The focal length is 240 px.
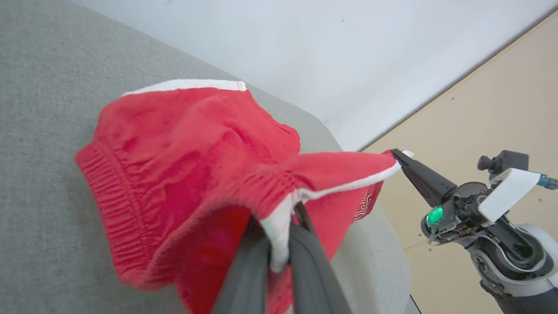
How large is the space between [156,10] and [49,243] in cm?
47.1

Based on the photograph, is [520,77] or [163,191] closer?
[163,191]

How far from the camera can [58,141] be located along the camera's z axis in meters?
0.152

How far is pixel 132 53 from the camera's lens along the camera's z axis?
0.948ft

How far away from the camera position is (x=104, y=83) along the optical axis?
0.217 meters

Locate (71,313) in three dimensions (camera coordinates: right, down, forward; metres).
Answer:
(-0.102, 0.076, 0.106)

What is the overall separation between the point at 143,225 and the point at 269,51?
1.922 ft

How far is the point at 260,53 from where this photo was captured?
0.634m

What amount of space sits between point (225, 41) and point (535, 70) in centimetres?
132.8

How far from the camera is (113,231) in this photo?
14.7 cm

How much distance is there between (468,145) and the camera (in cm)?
116.7

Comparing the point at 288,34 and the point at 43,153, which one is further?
the point at 288,34

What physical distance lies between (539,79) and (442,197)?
127.4 cm

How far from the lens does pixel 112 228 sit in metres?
0.148

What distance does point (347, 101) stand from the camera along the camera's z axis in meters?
0.985

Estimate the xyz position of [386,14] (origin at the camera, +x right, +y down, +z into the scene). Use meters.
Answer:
(0.306, -0.406, 0.716)

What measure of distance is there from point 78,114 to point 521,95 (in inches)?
59.80

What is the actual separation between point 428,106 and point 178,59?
130.9 cm

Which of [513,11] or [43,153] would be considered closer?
[43,153]

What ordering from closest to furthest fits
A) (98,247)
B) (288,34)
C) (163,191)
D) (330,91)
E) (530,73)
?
(98,247) → (163,191) → (288,34) → (330,91) → (530,73)

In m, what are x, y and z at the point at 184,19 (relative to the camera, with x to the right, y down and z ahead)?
(-0.186, -0.271, 0.486)

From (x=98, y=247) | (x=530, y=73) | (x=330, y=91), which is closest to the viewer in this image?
(x=98, y=247)

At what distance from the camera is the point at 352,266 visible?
363 mm
